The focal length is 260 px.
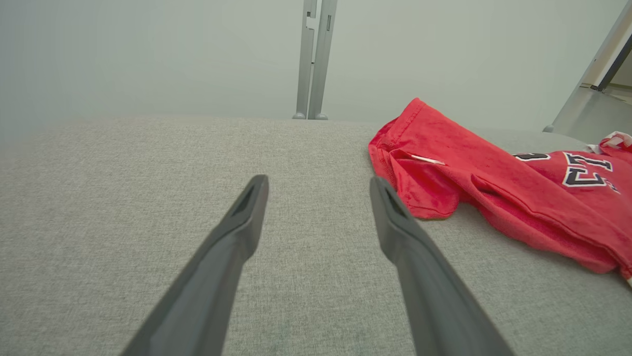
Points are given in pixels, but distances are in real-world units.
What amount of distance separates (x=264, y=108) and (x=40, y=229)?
1.937 ft

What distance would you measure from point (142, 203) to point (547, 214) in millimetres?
378

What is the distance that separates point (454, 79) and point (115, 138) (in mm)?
877

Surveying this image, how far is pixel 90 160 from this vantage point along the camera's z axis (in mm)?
273

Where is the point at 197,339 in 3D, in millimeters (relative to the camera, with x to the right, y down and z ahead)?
(-26, 36, 55)

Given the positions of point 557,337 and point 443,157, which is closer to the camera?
point 557,337

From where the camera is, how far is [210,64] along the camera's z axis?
62.9cm

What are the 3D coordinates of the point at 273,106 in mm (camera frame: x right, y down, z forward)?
(-124, -210, 729)

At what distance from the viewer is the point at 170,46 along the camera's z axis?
58.6 centimetres

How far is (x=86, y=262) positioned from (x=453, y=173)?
323 millimetres

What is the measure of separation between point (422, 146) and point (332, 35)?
48.2 centimetres

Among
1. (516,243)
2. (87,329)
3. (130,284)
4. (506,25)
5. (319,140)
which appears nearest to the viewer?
(87,329)

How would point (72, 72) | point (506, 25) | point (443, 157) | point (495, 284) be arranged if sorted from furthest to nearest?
point (506, 25) → point (72, 72) → point (443, 157) → point (495, 284)

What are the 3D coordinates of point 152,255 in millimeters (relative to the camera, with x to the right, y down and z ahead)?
(-126, 60, 192)

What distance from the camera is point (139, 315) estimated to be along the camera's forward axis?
16.0 cm

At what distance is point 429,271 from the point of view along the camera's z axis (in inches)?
2.66

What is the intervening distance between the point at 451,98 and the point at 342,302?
85.0 centimetres

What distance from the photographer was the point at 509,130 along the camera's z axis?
52.1 cm

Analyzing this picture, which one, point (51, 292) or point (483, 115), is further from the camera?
point (483, 115)

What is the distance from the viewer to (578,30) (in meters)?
0.76

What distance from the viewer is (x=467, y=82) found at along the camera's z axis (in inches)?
31.59

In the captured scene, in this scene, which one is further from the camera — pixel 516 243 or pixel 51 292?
pixel 516 243

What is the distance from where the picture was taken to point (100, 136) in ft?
1.04
